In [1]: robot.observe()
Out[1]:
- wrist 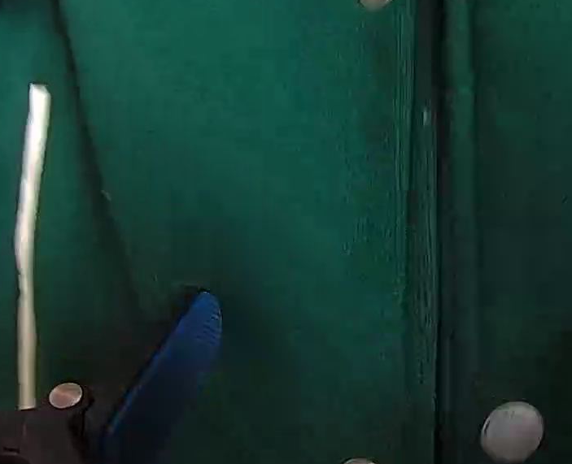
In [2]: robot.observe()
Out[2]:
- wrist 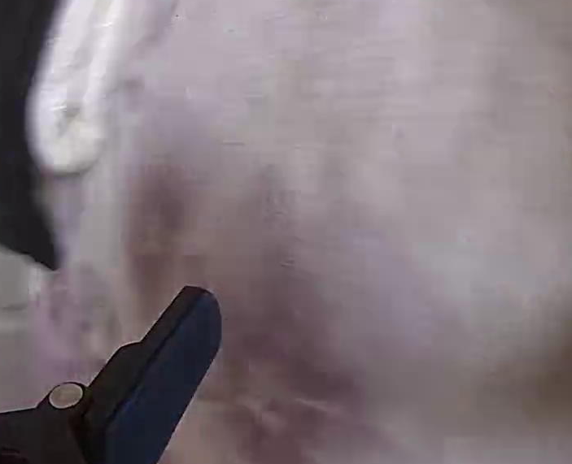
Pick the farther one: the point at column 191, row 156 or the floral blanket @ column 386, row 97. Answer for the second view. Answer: The point at column 191, row 156.
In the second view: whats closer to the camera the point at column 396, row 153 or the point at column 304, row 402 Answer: The point at column 396, row 153.
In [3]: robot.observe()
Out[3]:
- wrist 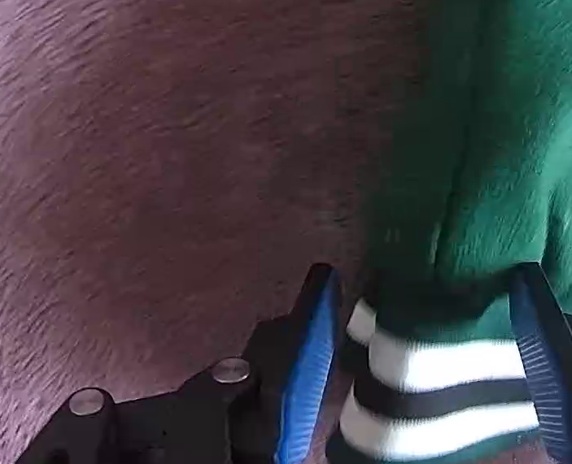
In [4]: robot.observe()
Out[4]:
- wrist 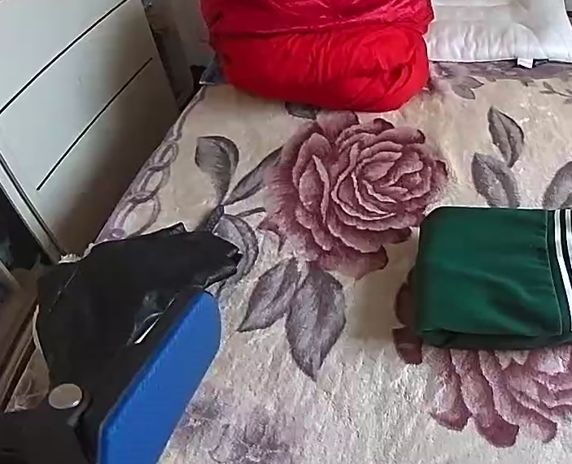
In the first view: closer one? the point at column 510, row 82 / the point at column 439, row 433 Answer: The point at column 510, row 82.
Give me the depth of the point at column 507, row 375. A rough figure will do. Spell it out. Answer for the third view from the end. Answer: Thirteen centimetres.
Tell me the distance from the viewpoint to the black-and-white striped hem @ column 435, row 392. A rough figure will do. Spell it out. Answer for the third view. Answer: Thirteen centimetres.
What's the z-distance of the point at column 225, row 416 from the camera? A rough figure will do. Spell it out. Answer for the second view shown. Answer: Twenty-four centimetres.
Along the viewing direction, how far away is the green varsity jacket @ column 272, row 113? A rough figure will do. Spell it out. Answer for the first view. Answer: Thirteen centimetres.
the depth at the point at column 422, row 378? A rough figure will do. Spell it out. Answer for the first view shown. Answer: Twelve centimetres.
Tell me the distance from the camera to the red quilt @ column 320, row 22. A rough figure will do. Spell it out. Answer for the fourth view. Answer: One hundred fifteen centimetres.
